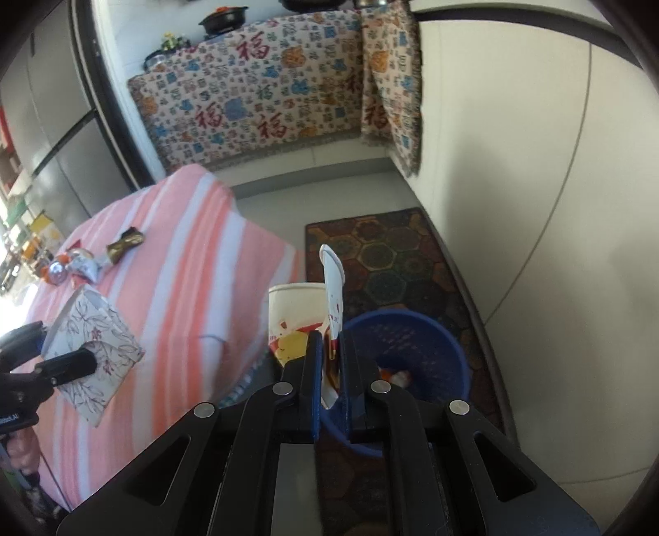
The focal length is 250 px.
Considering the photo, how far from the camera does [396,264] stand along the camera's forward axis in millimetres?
819

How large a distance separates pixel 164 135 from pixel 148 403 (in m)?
1.115

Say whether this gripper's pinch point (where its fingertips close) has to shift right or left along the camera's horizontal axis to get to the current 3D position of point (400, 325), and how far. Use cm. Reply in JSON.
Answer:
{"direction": "right", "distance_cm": 13.9}

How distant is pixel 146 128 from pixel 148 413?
115.8 cm

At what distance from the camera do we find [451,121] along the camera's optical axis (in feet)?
1.591

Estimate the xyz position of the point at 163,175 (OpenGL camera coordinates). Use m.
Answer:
(-0.768, 0.459, -0.949)

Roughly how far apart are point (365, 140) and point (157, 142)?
914 millimetres

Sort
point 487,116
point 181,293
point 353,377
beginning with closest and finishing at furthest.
point 353,377
point 181,293
point 487,116

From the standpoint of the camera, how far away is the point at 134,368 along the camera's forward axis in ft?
0.623

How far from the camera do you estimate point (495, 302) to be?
1.566 ft

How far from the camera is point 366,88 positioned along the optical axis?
2.479 ft

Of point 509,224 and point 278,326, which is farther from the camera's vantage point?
point 509,224

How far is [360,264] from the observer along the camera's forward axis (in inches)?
33.11

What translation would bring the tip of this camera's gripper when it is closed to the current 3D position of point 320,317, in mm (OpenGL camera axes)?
(-6, 6, -41)

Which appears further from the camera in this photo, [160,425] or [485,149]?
[485,149]

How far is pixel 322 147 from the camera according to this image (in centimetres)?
102.3

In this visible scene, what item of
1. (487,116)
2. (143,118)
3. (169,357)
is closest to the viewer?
(169,357)

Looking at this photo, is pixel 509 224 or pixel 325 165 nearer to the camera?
pixel 509 224

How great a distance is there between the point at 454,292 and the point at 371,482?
591 mm

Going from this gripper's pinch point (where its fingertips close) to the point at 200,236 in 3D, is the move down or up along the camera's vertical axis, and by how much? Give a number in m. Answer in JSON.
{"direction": "up", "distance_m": 0.084}

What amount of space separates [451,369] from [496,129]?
453 mm

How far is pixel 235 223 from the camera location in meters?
0.320

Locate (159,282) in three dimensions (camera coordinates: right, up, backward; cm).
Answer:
(-20.1, -1.1, -25.7)

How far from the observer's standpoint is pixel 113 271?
0.972 feet

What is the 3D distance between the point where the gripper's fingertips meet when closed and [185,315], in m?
0.171

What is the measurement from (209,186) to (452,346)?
495mm

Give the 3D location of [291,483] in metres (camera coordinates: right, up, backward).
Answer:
(-0.085, -0.513, -0.458)
